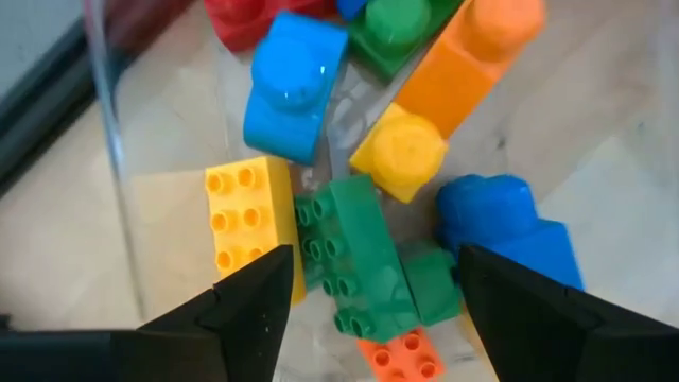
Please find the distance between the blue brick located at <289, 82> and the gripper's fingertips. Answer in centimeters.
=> 7.0
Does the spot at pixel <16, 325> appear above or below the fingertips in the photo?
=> below
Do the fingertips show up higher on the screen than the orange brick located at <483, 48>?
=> no
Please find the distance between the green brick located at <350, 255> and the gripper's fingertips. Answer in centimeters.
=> 3.1
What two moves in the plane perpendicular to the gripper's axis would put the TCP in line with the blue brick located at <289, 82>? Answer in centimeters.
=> left 3.0, then up 5.1
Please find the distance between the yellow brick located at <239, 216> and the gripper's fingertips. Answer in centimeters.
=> 6.4
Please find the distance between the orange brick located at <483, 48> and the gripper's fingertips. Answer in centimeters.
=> 9.2
